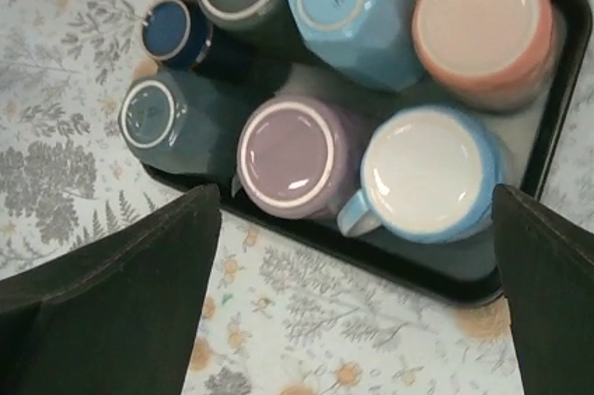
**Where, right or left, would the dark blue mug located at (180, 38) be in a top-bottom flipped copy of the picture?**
Left

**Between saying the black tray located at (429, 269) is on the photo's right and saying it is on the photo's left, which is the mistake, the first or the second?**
The second

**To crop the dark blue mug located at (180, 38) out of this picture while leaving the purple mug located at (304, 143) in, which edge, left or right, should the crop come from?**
Left

